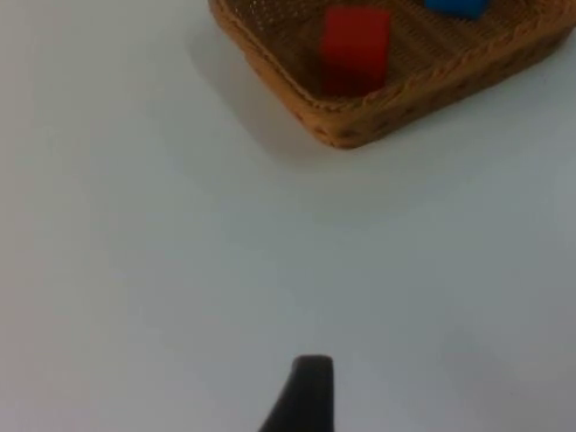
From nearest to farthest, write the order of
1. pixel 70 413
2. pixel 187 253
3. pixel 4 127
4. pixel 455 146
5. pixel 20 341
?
pixel 70 413, pixel 20 341, pixel 187 253, pixel 455 146, pixel 4 127

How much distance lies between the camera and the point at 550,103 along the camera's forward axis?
561 millimetres

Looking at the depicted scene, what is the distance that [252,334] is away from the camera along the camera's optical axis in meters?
0.45

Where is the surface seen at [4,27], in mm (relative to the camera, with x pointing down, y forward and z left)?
(-169, 657, 254)

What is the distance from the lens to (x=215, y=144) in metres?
0.55

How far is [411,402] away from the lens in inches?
16.19

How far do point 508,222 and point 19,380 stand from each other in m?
0.33

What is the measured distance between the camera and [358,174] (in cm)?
52.4

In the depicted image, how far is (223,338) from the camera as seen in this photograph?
44.4 cm

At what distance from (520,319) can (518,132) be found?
0.17 m

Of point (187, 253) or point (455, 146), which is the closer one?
point (187, 253)

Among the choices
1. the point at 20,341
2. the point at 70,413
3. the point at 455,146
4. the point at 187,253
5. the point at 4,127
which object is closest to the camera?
the point at 70,413

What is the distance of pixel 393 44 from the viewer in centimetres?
60.0

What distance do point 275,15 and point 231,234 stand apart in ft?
0.70

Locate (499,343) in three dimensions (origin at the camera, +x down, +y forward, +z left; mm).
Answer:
(77, 431, -128)

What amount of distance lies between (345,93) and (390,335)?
20.7 cm

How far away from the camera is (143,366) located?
436 millimetres

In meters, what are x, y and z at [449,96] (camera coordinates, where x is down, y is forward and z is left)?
(-0.093, 0.548, -0.124)

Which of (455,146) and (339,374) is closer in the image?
(339,374)

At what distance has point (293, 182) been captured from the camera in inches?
20.57

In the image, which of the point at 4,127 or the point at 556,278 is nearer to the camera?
the point at 556,278

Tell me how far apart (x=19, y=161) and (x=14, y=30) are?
16.7 centimetres

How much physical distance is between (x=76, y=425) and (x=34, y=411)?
0.03m
